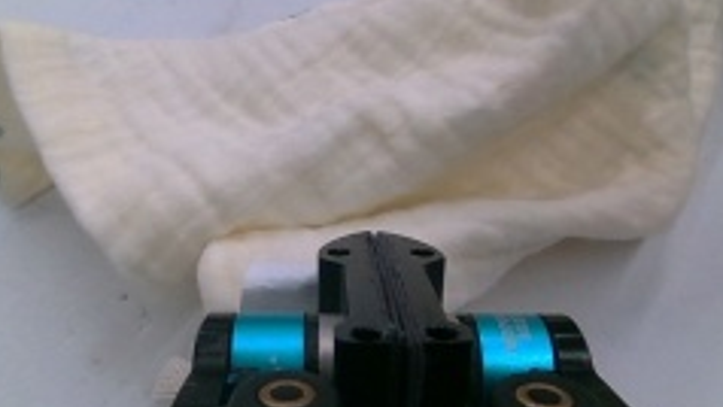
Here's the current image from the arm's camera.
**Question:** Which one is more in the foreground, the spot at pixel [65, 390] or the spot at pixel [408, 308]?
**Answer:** The spot at pixel [408, 308].

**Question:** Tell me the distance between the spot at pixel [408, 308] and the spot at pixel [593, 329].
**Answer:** About 102 millimetres.

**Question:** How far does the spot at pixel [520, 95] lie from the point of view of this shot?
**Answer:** About 174 millimetres.

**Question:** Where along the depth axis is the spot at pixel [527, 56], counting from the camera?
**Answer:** About 176 millimetres.

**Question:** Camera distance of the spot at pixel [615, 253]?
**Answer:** About 187 millimetres.

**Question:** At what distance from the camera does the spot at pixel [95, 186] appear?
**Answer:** About 159 millimetres.

